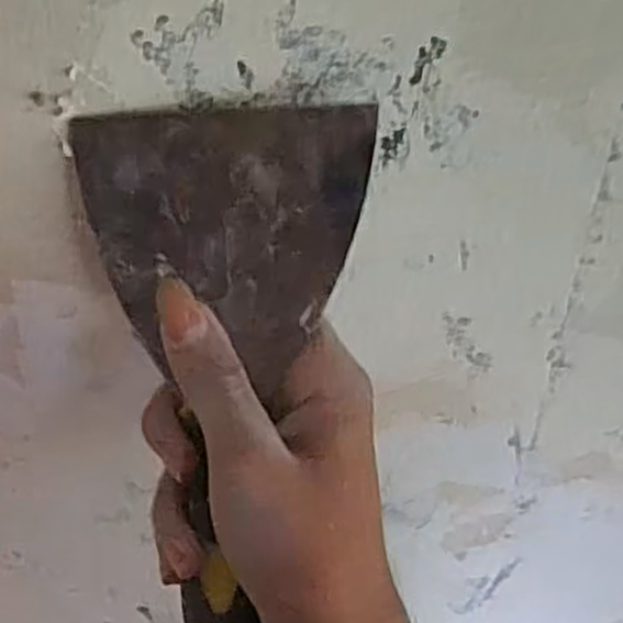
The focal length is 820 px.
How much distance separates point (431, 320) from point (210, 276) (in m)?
0.11

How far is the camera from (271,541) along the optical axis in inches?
10.00

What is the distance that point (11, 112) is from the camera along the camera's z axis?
272 millimetres

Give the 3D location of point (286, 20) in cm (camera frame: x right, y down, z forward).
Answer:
(-1.0, -9.0, 27.4)

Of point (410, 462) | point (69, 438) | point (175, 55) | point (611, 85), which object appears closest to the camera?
point (175, 55)

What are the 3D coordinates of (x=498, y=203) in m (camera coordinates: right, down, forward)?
(0.067, -0.038, 0.326)

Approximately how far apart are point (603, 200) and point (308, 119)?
12.4 cm

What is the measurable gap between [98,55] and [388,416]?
0.20 m

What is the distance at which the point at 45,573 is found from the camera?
1.336 ft

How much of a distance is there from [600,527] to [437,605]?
0.10 m

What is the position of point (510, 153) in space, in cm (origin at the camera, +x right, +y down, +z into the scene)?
(6.8, -5.4, 31.5)

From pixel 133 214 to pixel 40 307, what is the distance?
0.213ft

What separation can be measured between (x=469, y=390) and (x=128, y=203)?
0.18 metres

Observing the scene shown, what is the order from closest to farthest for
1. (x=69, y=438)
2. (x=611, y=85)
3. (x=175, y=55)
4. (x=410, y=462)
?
1. (x=175, y=55)
2. (x=611, y=85)
3. (x=69, y=438)
4. (x=410, y=462)

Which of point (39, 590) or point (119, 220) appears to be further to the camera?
point (39, 590)

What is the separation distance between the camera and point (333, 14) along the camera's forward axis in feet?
0.91

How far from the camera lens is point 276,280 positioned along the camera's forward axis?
283 millimetres

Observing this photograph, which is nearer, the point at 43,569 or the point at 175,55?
the point at 175,55

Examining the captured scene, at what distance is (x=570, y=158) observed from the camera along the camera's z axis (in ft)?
1.05

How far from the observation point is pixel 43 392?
1.106 ft

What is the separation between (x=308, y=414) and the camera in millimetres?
272

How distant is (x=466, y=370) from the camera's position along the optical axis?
370mm

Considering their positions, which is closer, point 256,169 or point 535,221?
point 256,169
